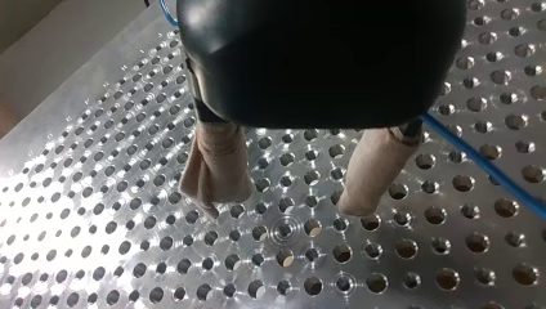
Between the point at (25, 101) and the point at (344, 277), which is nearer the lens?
Looks like the point at (344, 277).

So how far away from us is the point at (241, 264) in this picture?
Its depth is about 0.197 m.

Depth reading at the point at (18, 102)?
I'd say 1.744 m.

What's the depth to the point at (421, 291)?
About 0.162 m from the camera.

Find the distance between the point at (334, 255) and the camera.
I'd estimate 0.183 m.

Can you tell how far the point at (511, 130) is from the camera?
That's 0.181 m.

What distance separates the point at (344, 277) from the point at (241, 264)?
Straight line: 0.053 m.

